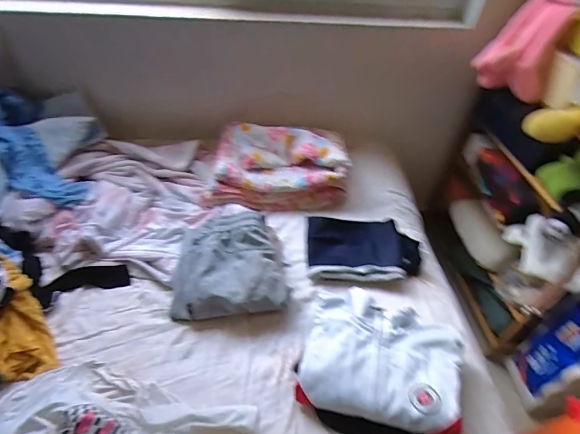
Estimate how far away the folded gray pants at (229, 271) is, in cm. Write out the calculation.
Edge pixels: (172, 286), (288, 286)
Physical span ≈ 30.0 cm
Span in pixels = 288 − 172 = 116 px
Focal length ≈ 390 px
Depth = focal length × physical span ÷ span in pixels = 390 × 30.0 ÷ 116 = 100.9 cm
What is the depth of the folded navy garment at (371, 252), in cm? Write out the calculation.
Edge pixels: (307, 247), (420, 253)
Physical span ≈ 32.3 cm
Span in pixels = √((420 − 307)² + (253 − 247)²) = 113 px
Depth = focal length × physical span ÷ span in pixels = 390 × 32.3 ÷ 113 = 111.5 cm
